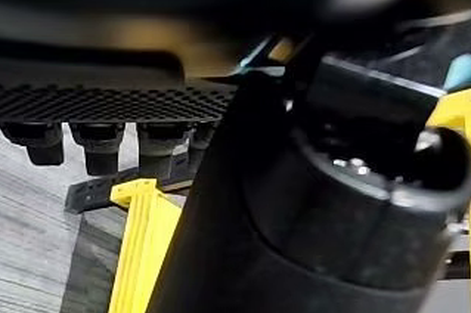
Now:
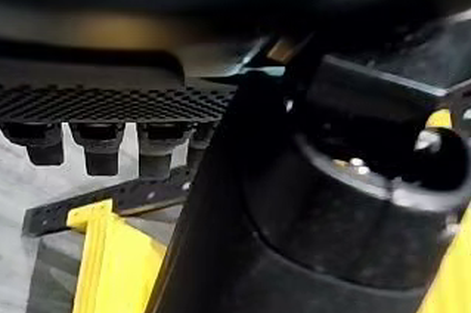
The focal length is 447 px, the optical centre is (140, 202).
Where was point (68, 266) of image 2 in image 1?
[109, 244]
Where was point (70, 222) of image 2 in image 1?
[113, 197]
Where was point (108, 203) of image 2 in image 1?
[152, 178]
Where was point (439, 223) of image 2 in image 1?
on the gripper
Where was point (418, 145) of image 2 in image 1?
on the gripper
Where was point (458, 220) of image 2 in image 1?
on the gripper
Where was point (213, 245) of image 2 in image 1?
on the gripper
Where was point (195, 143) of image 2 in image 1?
on the gripper
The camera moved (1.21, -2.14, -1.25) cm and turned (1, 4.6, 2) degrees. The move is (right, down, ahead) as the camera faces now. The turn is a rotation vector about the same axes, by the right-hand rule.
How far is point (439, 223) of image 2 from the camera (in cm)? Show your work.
In image 1: it moves with the camera, so can't triangulate
Estimated depth ≈ 6.0 cm
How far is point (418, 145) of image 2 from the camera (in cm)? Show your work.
In image 1: it moves with the camera, so can't triangulate
Estimated depth ≈ 6.3 cm
